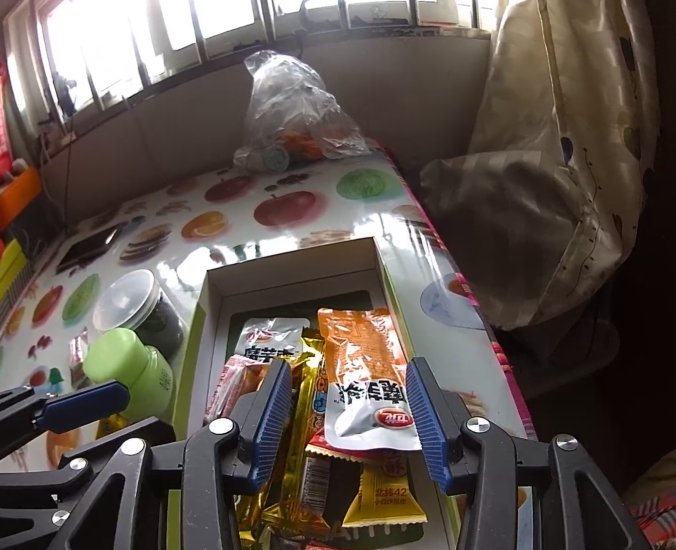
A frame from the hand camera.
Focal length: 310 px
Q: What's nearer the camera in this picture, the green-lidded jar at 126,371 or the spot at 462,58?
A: The green-lidded jar at 126,371.
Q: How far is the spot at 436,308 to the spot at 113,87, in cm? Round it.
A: Roughly 76 cm.
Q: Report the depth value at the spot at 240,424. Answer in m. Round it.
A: Roughly 0.08 m.
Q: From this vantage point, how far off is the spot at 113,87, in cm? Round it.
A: Roughly 46 cm.
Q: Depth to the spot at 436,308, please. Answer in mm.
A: Roughly 228 mm.
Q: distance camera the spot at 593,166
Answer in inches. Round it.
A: Roughly 13 in.
